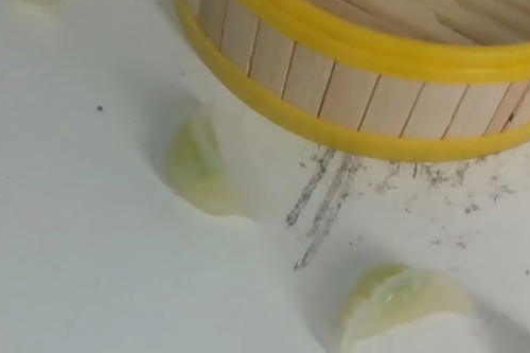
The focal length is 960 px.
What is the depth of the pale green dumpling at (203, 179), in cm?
40.6
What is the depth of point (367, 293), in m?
0.38
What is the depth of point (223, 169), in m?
0.40
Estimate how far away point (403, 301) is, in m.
0.38
